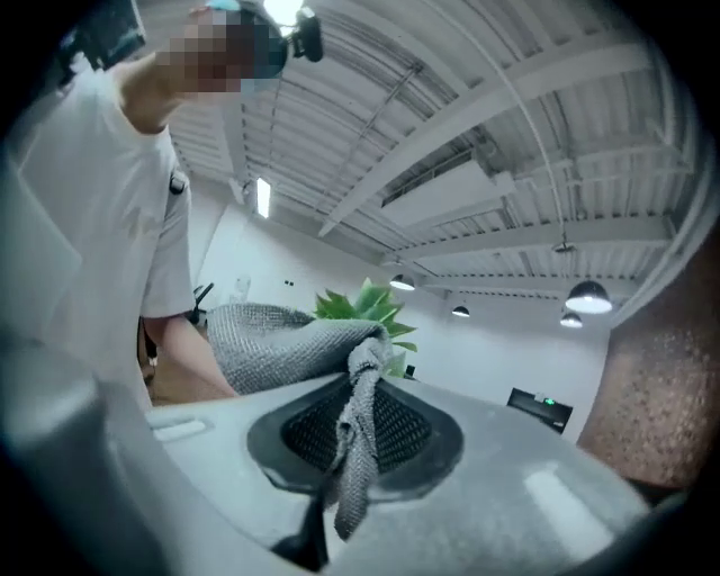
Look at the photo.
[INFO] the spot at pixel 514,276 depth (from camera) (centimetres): 320.6
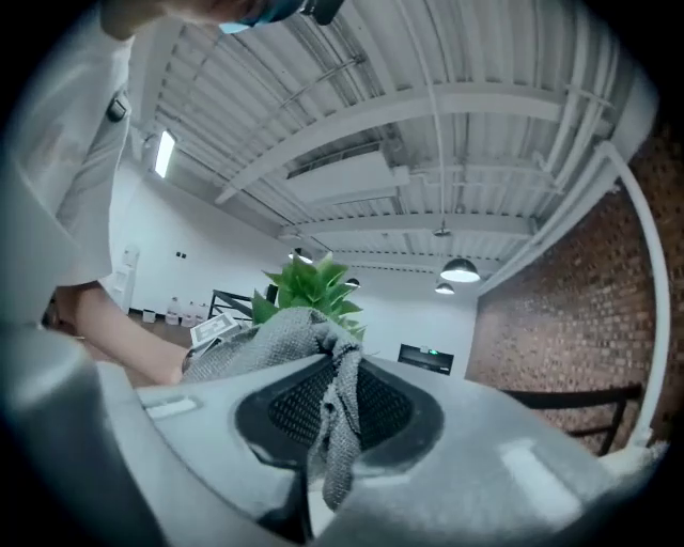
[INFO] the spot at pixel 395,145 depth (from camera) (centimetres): 134.4
